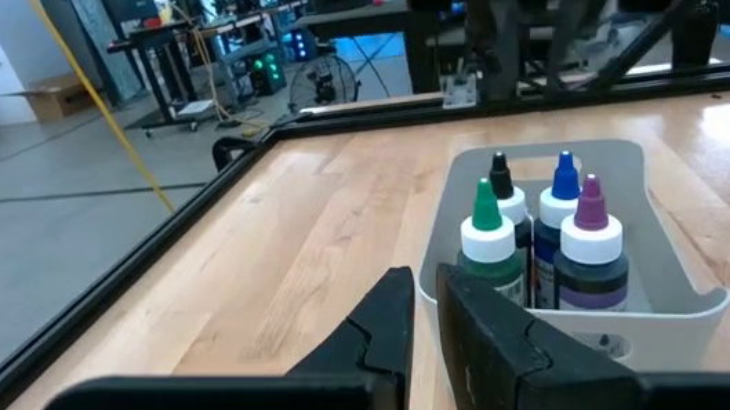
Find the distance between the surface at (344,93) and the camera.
Roughly 328.2 centimeters.
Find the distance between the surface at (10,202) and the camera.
Roughly 323.3 centimeters.
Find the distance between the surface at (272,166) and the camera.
Roughly 65.5 centimeters.
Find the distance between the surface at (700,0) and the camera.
Roughly 59.4 centimeters.
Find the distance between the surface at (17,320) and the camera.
Roughly 188.2 centimeters.
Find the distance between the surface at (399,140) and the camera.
Roughly 65.3 centimeters.
